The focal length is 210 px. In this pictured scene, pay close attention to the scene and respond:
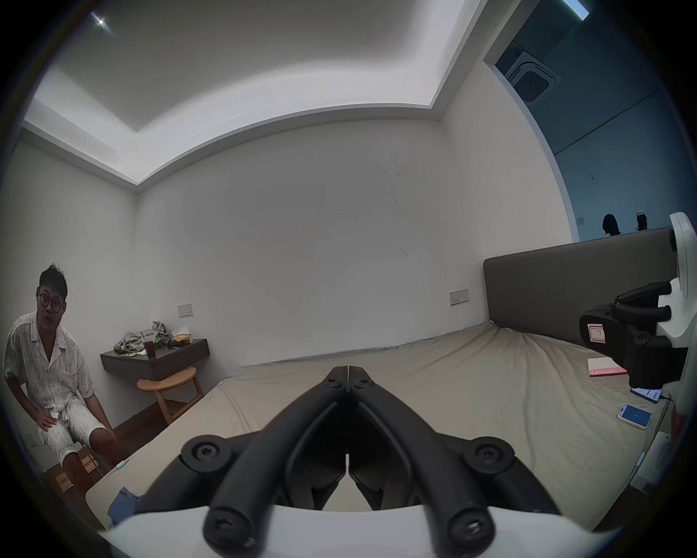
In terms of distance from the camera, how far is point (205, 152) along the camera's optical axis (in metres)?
1.33

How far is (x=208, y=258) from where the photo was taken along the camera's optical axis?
54.77 inches

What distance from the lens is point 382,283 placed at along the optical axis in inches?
56.21

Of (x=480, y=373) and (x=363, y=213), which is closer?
(x=480, y=373)

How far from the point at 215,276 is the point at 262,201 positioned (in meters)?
0.69

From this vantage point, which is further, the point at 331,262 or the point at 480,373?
the point at 331,262

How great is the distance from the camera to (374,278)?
4.680 ft

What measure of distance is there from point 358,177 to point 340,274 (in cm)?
75.2

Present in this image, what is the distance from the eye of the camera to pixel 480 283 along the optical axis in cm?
145.1

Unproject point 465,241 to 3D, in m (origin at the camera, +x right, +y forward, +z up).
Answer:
(0.927, 1.454, 0.305)

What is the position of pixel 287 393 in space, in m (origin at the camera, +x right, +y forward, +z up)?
(-0.312, 0.919, -0.578)

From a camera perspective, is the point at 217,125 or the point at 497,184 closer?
the point at 497,184

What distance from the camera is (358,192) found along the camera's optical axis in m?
1.44

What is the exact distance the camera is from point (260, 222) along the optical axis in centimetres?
141.0

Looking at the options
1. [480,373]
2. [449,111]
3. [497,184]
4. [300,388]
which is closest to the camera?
[480,373]

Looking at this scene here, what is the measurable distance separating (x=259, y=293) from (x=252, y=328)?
267mm

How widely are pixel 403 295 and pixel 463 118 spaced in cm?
154.0

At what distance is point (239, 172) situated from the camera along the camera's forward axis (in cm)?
141.2

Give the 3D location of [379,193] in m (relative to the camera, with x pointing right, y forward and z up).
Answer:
(0.224, 1.442, 0.640)

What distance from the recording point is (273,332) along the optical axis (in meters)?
1.40

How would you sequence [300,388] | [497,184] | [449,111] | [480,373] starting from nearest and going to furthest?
[480,373]
[300,388]
[497,184]
[449,111]

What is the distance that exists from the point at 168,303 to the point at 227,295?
2.240 ft

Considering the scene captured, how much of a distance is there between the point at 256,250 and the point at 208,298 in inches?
22.23
